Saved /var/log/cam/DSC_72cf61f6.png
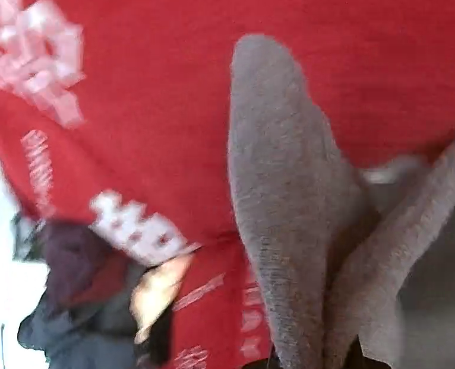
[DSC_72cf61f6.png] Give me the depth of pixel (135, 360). 93.7 cm
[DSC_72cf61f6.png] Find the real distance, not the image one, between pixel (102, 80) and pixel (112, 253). 76.5 cm
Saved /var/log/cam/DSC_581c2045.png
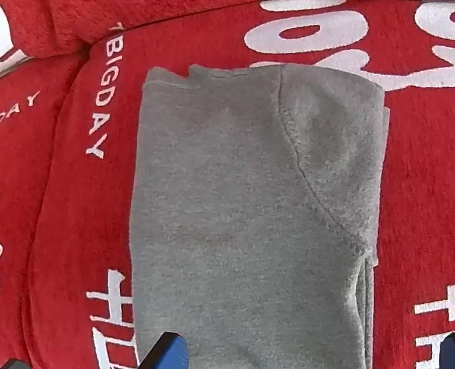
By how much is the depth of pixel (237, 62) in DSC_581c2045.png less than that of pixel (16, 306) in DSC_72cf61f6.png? 228.9 cm
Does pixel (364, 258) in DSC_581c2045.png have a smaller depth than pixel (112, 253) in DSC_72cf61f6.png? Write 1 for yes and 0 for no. 1
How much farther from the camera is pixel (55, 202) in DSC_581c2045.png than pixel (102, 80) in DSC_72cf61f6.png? 13.6 cm
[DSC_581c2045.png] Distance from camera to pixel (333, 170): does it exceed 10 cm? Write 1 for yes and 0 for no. 1
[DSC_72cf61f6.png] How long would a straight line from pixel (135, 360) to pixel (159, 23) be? 94.6 cm
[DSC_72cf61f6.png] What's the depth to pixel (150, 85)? 29.9 cm
